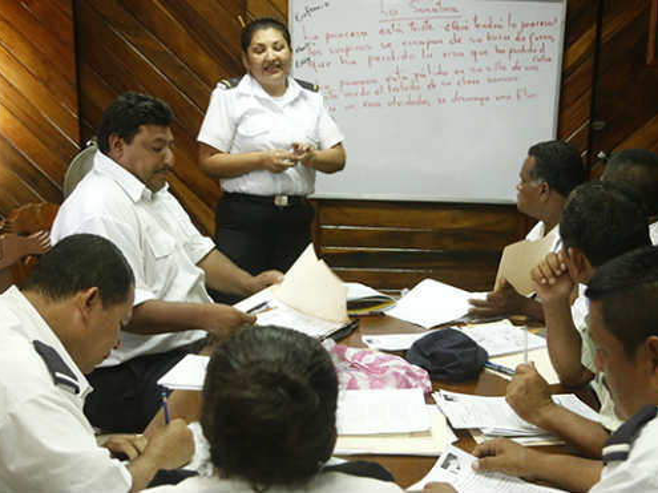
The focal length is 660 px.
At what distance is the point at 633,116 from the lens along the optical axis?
12.3ft

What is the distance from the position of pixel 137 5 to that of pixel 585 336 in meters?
3.05

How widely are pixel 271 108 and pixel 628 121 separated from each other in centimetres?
212

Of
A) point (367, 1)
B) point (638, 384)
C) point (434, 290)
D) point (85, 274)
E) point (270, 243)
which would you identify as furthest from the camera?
point (367, 1)

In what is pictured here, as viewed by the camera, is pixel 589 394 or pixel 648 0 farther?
pixel 648 0

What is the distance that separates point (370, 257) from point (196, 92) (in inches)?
53.9

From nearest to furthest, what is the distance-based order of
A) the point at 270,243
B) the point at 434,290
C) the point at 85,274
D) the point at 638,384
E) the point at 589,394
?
the point at 638,384 → the point at 85,274 → the point at 589,394 → the point at 434,290 → the point at 270,243

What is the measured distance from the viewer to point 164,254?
208 centimetres

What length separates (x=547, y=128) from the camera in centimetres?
374

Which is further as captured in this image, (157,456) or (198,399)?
(198,399)

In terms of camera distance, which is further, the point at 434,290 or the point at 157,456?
the point at 434,290

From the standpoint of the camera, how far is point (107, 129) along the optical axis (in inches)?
81.6

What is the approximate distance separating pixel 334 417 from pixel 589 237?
3.20 ft

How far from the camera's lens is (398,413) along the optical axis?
1.38m

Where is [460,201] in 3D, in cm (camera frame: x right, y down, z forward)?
(76, -26, 382)

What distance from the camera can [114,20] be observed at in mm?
3645

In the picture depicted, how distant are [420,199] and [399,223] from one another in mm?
187

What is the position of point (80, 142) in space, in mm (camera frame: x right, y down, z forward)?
(-1393, -581, 3739)

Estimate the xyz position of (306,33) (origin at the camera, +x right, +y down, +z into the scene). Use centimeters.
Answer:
(-12, -117, 364)

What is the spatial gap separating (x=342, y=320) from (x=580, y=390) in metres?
0.70

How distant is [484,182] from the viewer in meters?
3.81

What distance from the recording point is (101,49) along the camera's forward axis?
367cm

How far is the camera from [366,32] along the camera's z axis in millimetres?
3648
